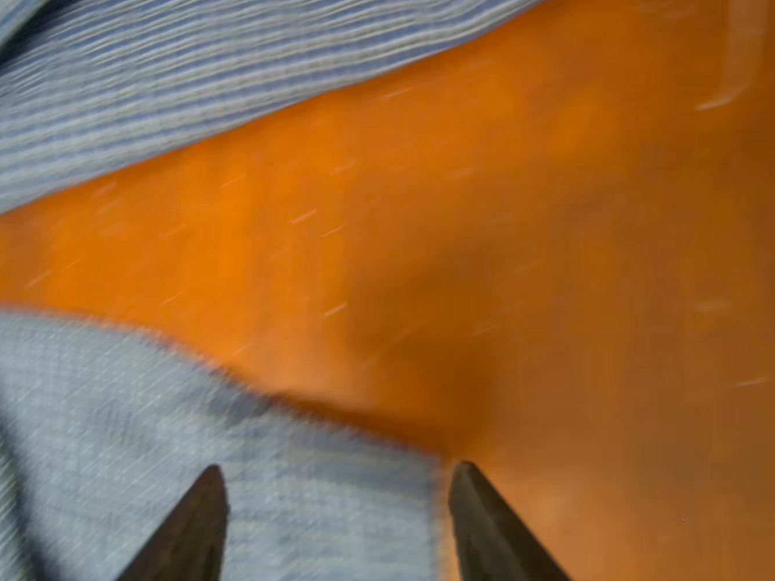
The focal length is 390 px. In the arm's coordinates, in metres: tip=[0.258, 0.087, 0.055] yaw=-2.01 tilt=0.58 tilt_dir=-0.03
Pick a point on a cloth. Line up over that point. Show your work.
Cloth: pixel (17, 59)
Going straight down, the gripper lands at: (373, 426)
Offset right in the image ≈ -0.160 m
Offset up in the image ≈ 0.143 m
Image right, in the arm's axes = (cos(yaw), sin(yaw)) = (cos(-2.01), sin(-2.01)) = (-0.425, -0.905)
Image up, in the arm's axes = (-sin(yaw), cos(yaw)) = (0.905, -0.425)
Move = offset right × image right + offset up × image up = -0.160 × (-0.425, -0.905) + 0.143 × (0.905, -0.425) = (0.197, 0.084) m
Target = tip + move = (0.258, 0.087) + (0.197, 0.084) = (0.455, 0.171) m
Distance to move = √(0.197² + 0.084²) = 0.214 m
Lined up before the move (within 0.02 m)? 0.214 ≥ 0.02, so no
